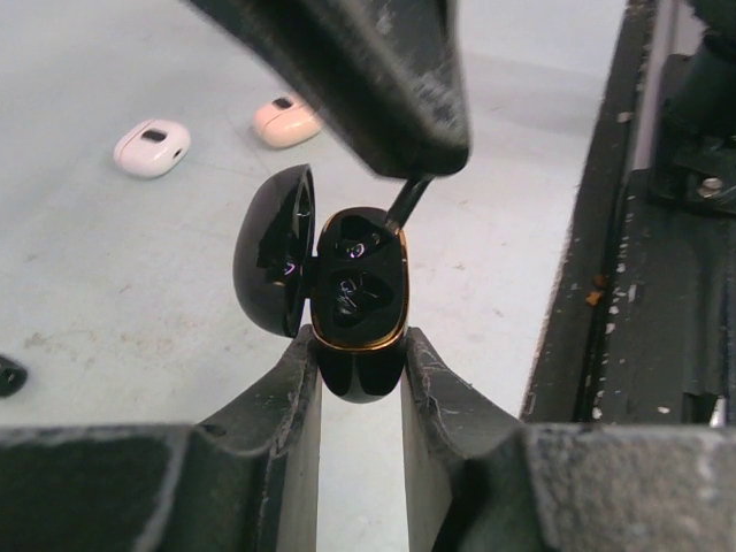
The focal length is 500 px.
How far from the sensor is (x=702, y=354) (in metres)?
0.259

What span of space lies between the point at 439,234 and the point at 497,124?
132mm

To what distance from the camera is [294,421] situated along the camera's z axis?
0.266ft

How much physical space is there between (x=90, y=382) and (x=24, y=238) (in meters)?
0.139

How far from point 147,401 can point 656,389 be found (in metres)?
0.264

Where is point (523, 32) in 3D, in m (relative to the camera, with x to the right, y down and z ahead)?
(0.157, -0.245, 0.492)

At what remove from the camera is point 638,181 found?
345mm

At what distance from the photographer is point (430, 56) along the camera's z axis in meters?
0.102

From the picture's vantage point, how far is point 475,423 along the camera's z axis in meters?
0.078

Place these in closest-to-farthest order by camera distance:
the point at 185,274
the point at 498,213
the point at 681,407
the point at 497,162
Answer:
the point at 681,407 → the point at 185,274 → the point at 498,213 → the point at 497,162

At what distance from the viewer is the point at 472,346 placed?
0.272m

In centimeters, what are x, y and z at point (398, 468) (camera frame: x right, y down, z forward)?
(1.5, 9.1, 23.4)

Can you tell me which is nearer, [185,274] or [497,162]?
[185,274]

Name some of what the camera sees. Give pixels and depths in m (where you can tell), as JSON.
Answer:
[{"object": "black charging case", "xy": [358, 294], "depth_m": 0.116}, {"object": "white earbud", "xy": [151, 147], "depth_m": 0.361}, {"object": "black earbud", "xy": [409, 201]}, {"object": "desk", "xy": [58, 252], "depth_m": 0.331}, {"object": "beige earbud", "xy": [286, 122], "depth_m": 0.376}]

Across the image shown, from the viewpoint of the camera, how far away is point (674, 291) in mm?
285

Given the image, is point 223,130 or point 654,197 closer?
point 654,197

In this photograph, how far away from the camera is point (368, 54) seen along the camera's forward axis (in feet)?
0.318

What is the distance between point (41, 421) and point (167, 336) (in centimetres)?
7.3
